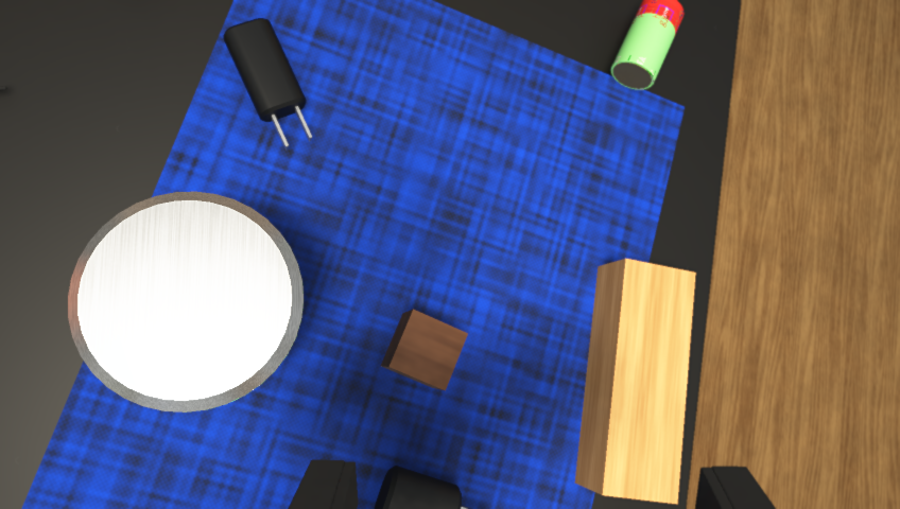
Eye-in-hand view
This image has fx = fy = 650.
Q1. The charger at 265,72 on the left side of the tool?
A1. yes

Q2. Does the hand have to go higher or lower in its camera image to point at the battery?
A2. up

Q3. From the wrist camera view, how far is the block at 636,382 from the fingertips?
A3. around 22 cm

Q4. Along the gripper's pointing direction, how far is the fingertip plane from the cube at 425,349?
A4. around 17 cm

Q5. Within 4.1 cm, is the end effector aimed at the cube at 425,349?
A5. no

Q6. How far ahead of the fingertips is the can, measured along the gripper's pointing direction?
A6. around 9 cm

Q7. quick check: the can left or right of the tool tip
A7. left

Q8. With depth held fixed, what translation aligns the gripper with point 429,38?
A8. 4 cm to the left, then 8 cm up

